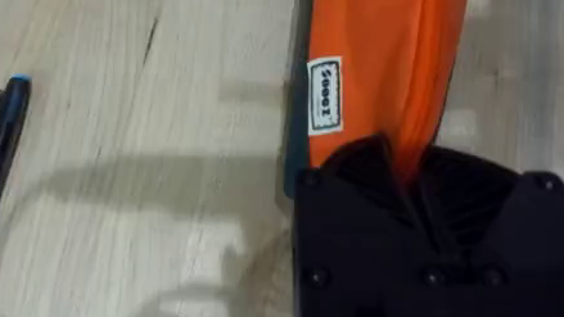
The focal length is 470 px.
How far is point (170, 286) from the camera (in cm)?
24.3
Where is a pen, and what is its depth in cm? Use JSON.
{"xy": [8, 108], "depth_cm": 24.5}
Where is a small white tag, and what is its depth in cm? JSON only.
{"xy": [324, 67], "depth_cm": 22.1}
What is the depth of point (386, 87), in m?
0.195
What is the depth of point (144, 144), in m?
0.256
